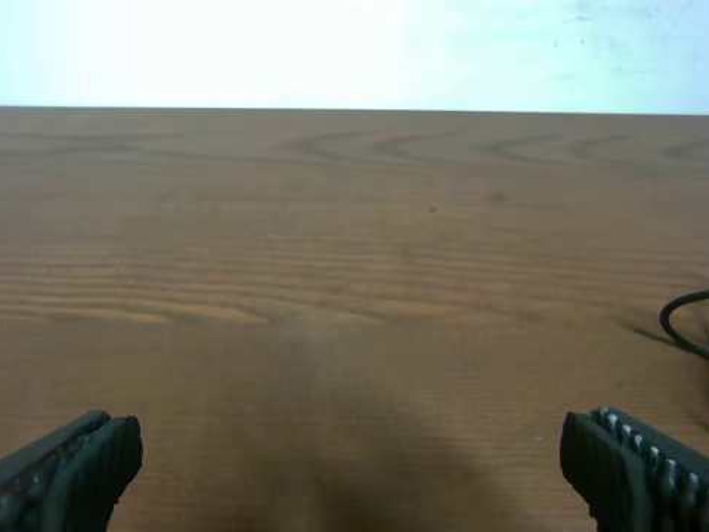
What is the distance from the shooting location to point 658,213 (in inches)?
16.21

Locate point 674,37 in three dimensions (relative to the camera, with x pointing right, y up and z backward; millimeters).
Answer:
(355, 254, -529)

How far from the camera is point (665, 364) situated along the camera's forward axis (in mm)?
284

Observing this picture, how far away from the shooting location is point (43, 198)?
42.1 centimetres

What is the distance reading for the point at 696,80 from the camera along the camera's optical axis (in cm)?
55.8

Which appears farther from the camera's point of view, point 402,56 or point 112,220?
point 402,56

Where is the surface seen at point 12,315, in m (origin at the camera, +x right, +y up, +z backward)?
(-0.223, -0.032, -0.310)

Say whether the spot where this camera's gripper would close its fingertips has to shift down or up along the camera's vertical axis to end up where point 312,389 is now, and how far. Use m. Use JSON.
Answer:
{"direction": "down", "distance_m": 0.035}

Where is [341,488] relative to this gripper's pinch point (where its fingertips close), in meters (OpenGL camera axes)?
(-0.005, -0.071, -0.130)

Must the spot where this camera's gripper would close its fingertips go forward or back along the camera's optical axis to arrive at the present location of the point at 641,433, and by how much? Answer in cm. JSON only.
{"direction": "back", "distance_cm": 1.7}

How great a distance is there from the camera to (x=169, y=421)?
0.251m

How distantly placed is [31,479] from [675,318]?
0.356 m

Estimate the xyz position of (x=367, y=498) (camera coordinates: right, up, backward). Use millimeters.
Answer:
(6, -108, -222)

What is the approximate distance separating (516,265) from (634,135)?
0.302 meters

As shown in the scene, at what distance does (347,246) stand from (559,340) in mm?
164

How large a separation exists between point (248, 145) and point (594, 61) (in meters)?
0.402

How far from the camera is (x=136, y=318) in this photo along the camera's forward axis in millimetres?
309

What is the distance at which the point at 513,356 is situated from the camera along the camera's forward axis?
28.8cm

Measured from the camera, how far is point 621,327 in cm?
30.7

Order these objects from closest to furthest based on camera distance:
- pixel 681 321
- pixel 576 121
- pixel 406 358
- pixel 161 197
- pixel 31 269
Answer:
1. pixel 406 358
2. pixel 681 321
3. pixel 31 269
4. pixel 161 197
5. pixel 576 121

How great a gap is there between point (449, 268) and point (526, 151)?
220 mm

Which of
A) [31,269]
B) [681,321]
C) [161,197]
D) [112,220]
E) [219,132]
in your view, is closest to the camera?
[681,321]

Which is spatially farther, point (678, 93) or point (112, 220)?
point (678, 93)

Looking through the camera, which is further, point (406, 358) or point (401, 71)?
point (401, 71)

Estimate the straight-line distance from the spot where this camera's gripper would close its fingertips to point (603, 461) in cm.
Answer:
4.7

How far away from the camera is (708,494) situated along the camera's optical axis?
0.206 feet

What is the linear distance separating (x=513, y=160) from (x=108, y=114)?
464mm
